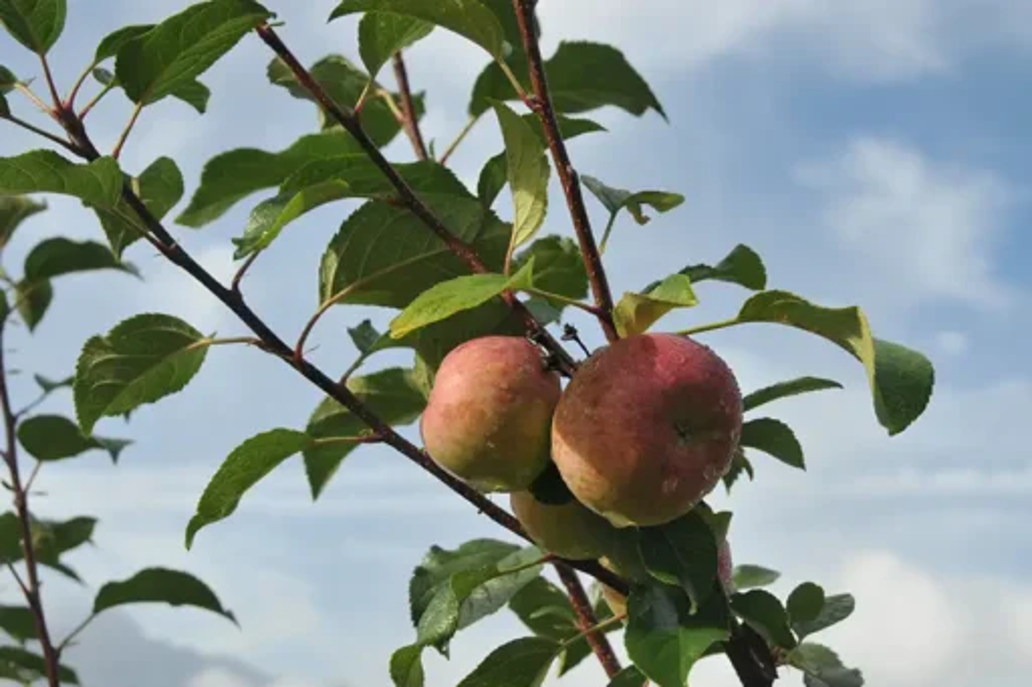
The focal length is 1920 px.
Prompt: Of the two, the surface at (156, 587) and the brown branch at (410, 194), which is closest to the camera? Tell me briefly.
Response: Going with the brown branch at (410, 194).

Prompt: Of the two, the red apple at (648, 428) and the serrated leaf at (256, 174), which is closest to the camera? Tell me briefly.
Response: Going with the red apple.

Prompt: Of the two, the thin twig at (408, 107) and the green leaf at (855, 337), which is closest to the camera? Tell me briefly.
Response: Going with the green leaf.

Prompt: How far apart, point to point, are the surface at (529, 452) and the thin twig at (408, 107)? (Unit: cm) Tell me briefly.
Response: About 31.3 centimeters.

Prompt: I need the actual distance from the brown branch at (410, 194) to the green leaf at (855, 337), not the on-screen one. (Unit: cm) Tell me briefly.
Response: Roughly 19.0 centimeters.

